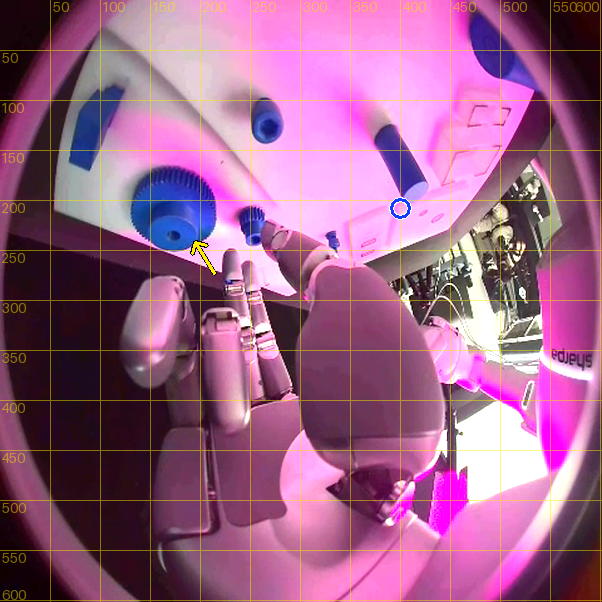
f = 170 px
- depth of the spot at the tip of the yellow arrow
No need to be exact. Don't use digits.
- Eleven centimetres
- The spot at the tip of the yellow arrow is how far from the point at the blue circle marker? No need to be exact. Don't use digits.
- Twenty-one centimetres
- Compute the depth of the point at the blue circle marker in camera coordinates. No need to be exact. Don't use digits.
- Seventeen centimetres
